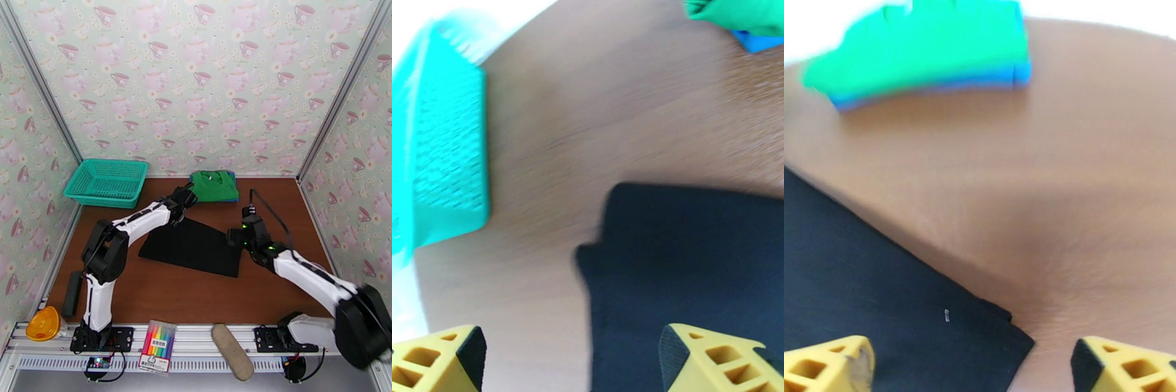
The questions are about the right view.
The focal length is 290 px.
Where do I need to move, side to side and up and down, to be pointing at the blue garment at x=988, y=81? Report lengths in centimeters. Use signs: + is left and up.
-0.6, +7.3
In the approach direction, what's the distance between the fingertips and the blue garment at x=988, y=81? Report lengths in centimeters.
24.7
